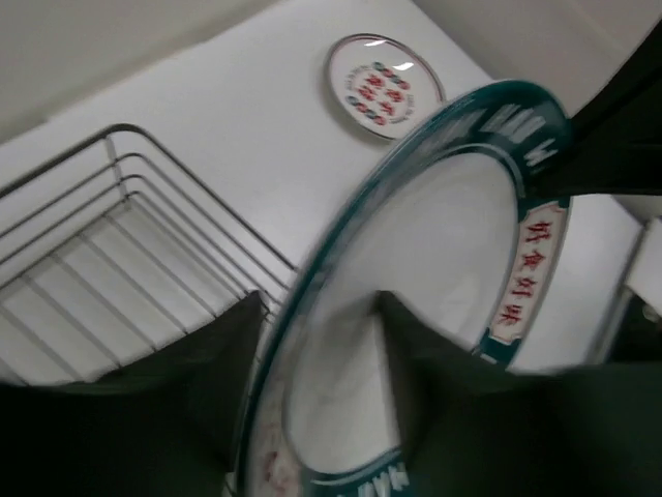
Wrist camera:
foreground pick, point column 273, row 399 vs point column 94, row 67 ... point column 273, row 399
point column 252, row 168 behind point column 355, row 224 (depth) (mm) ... 413
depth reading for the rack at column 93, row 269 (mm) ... 406
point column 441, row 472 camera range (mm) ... 68
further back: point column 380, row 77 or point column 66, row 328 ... point column 380, row 77
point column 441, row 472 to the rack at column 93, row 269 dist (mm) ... 427
